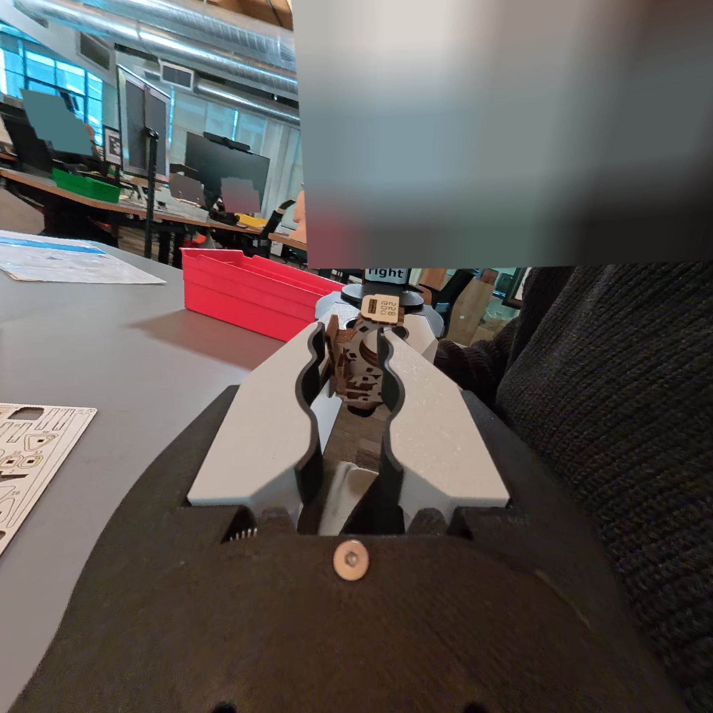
[request] Which sits in front relative to the camera, the surface at (x=2, y=162) or the surface at (x=43, y=14)?
[reply] The surface at (x=2, y=162)
[request] Is the surface at (x=122, y=104) more in the foreground than the surface at (x=619, y=326)?
[reply] No
[request] camera to the surface at (x=222, y=422) distance pls
[reply] About 0.081 metres
